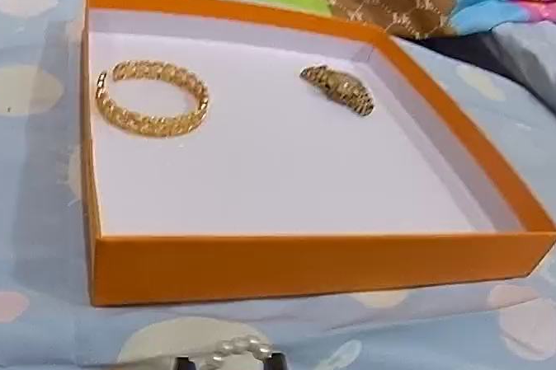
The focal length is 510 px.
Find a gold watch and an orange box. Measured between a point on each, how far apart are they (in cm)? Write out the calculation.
Gold watch: at (336, 89), depth ≈ 29.2 cm
Orange box: at (310, 265), depth ≈ 16.8 cm
Gap in the image plane ≈ 10.6 cm
Depth gap = 29.2 - 16.8 = 12.4 cm
Total distance = sqrt(gap in the image plane^2 + depth gap^2) = sqrt(10.6^2 + 12.4^2) = 16.3 cm
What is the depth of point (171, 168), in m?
0.216
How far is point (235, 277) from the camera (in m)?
0.163
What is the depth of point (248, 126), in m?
0.252
